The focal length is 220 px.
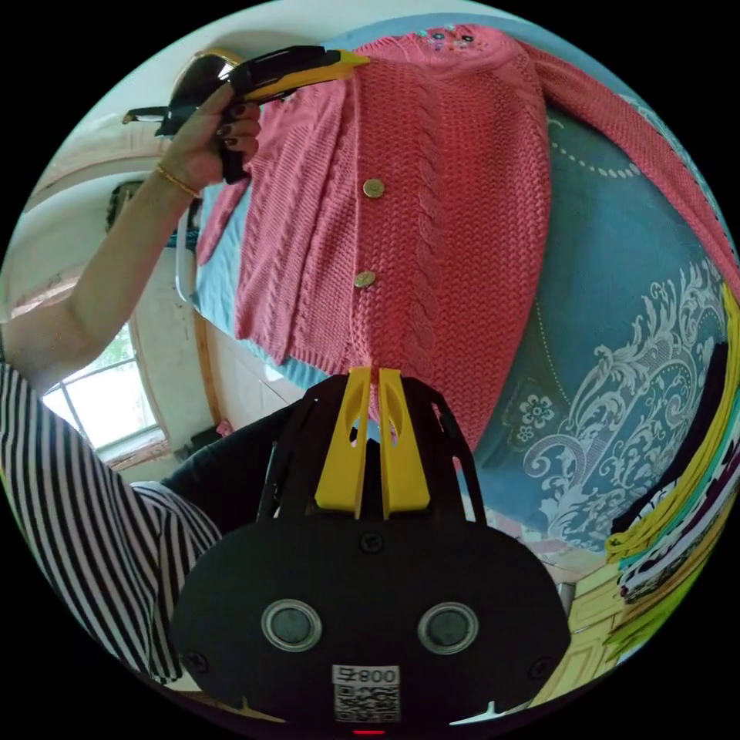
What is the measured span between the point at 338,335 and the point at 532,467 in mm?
287

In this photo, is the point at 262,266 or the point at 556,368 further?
the point at 262,266

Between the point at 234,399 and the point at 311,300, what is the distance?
9.298 ft

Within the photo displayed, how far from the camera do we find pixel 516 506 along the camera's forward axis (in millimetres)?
204

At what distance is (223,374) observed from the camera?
2.46 m

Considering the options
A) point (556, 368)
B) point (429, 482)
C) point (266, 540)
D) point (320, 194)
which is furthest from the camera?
point (320, 194)

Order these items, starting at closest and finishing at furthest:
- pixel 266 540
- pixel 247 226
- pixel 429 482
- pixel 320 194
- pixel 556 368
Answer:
pixel 266 540 < pixel 429 482 < pixel 556 368 < pixel 320 194 < pixel 247 226

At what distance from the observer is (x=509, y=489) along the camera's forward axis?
20.8 cm

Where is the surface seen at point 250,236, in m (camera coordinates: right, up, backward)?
(-0.238, 0.269, -0.323)

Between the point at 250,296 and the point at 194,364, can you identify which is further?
the point at 194,364

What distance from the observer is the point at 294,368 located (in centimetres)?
35.8

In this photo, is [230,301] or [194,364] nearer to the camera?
[230,301]

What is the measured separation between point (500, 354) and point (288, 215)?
0.34 m

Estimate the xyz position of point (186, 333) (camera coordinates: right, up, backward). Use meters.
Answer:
(-2.607, 0.595, -2.285)

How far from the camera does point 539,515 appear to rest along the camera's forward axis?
18.6 cm

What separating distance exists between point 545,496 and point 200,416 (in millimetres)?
4166

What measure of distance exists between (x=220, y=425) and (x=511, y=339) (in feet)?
12.90

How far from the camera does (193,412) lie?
108.34 inches

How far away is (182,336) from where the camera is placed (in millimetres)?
2241

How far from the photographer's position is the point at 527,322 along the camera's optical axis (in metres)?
0.16

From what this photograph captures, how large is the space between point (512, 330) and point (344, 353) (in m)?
0.20

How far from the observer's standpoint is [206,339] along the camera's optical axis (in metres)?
2.48

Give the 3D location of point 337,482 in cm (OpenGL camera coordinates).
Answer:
(-1.2, -3.4, -6.3)
